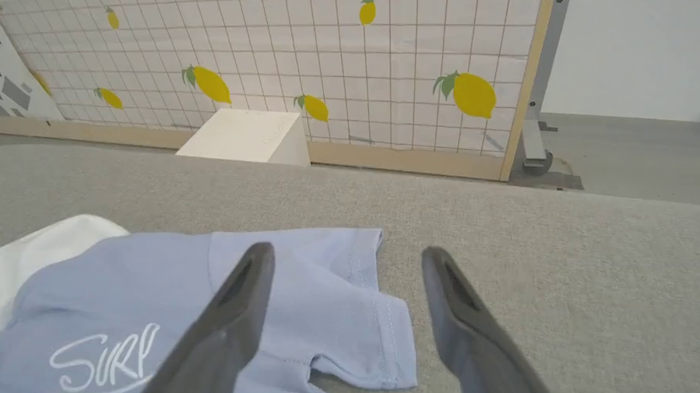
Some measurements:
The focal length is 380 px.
What is the depth value of the logo seen at (103, 365)? Roughly is fine. Tell me briefly. Somewhere near 19cm.
If you stretched a string from the lemon-print panel seen at (333, 41) straight to the logo seen at (103, 365), how long would it be? Roughly is fine. Tell me briefly. ~71cm
38cm: is the lemon-print panel seen at (333, 41) farther than that from the camera? yes
delta depth pixel (76, 270) vs pixel (279, 370)? Roughly is fine. Tell me briefly. About 3cm further away.
does pixel (308, 36) sit further than 50cm away from the lens yes
Guess how far pixel (32, 126) is from the lens. Roughly is fine. Tell me briefly. About 121cm.
Please tell me the depth of pixel (496, 240) as seen from the camera. Roughly is fine. Tell me briefly. Around 28cm.
